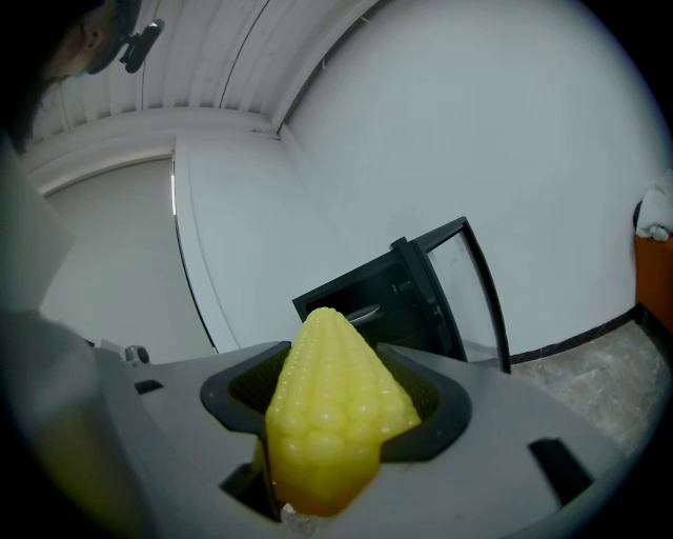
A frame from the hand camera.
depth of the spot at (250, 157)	106.5 cm
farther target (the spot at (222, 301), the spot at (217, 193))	The spot at (217, 193)
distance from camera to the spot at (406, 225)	88.5 cm
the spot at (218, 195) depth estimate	81.7 cm
